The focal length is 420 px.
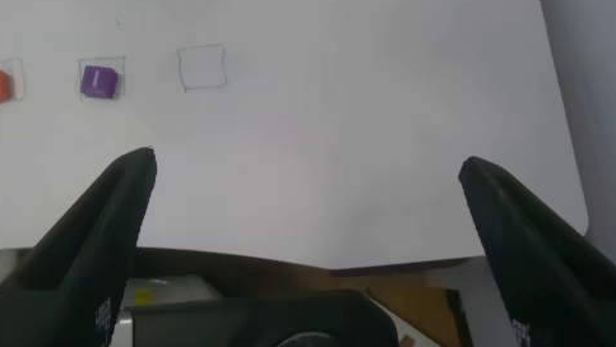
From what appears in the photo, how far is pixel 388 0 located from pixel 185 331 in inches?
15.28

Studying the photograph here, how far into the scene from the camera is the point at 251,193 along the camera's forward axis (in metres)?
0.407

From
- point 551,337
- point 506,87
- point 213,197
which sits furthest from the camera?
point 506,87

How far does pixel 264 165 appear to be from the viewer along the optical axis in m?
0.413

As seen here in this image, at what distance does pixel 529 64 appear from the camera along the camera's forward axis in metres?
0.438

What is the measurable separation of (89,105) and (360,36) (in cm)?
29.5

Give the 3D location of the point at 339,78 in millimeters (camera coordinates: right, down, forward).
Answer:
(32, -97, 432)

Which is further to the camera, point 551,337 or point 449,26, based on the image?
point 449,26

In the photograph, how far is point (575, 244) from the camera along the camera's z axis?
0.304 ft

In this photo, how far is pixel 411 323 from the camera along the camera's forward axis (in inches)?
39.87

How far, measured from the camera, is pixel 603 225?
43.5 centimetres

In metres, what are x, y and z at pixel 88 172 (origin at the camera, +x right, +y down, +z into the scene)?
(-0.226, -0.001, 0.409)

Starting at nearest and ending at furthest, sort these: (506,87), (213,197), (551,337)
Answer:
(551,337), (213,197), (506,87)

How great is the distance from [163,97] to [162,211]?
0.393 feet

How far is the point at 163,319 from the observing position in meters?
0.359

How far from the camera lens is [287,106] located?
16.75 inches

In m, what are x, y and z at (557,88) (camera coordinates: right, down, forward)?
(0.248, -0.084, 0.434)

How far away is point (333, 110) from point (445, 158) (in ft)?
0.393

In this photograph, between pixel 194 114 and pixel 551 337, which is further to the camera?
pixel 194 114

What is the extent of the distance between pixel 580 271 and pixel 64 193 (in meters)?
0.440

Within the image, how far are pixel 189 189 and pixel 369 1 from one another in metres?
0.273

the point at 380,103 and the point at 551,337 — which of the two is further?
the point at 380,103

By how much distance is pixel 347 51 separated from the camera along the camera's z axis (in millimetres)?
438
